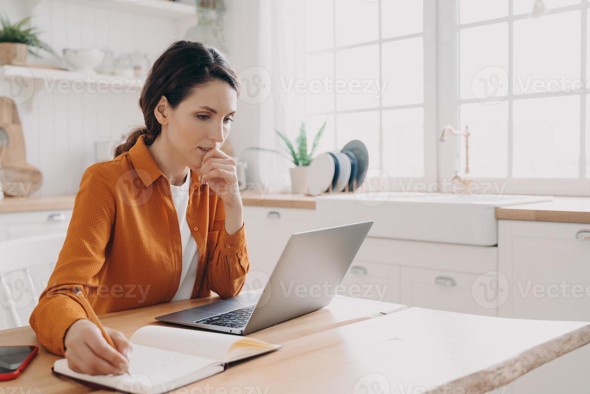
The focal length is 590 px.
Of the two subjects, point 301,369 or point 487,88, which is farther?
point 487,88

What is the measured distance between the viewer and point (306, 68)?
3.48m

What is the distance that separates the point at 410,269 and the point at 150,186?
50.4 inches

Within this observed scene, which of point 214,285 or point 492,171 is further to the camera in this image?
point 492,171

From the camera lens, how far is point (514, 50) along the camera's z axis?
2.70 meters

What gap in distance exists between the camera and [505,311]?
2.06 meters

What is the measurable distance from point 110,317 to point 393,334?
566 millimetres

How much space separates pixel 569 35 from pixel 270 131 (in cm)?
164

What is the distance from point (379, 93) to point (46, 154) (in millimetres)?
1890

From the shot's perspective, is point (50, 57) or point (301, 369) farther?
point (50, 57)

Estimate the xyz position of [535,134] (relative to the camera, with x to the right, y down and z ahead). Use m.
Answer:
(1.07, -0.28, 2.65)

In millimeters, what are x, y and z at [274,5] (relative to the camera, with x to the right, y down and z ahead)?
(-119, -1104, 3404)

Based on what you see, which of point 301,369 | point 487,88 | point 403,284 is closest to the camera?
point 301,369

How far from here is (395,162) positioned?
125 inches

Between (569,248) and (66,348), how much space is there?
5.30 ft

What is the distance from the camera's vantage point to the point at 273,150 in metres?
3.44

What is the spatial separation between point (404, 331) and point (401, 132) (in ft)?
7.35

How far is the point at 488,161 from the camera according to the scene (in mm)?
2815

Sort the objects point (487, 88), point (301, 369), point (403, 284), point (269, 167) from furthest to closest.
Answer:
point (269, 167) > point (487, 88) > point (403, 284) > point (301, 369)

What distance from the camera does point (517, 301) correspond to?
2028 millimetres

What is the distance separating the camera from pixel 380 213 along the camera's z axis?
2.39 m

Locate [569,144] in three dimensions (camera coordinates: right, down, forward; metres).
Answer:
(1.18, -0.22, 2.55)

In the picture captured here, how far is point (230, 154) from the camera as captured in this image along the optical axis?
12.5 ft
